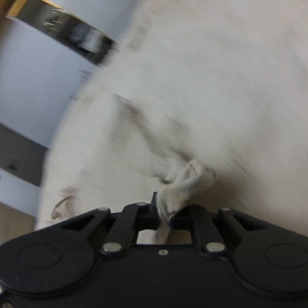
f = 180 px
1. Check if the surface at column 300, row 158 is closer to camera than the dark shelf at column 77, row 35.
Yes
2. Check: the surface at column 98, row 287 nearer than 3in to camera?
Yes
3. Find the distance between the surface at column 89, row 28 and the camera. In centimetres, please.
The surface at column 89, row 28 sits about 154.3cm away.
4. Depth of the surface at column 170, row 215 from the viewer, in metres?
0.095m from the camera.
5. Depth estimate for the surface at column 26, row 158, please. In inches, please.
Somewhere near 80.9in.
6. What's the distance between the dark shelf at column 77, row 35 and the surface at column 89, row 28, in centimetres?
Just about 17.8cm.
